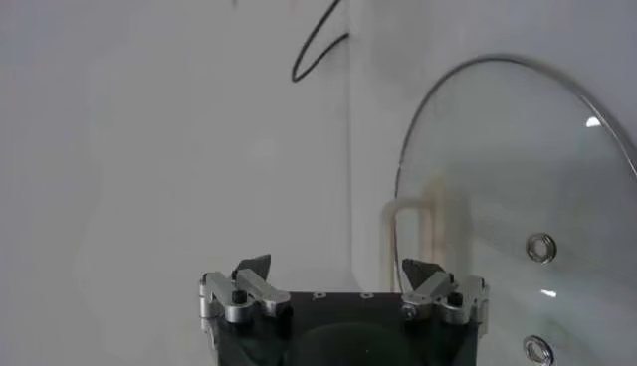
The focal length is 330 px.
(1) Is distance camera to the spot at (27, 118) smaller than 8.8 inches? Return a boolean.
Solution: false
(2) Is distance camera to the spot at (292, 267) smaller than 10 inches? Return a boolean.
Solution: false
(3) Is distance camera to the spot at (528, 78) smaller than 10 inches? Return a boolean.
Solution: true
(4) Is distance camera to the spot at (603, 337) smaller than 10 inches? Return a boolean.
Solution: true
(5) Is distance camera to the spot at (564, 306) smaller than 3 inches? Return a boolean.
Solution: false
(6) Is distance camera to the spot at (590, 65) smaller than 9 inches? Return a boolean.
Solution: true
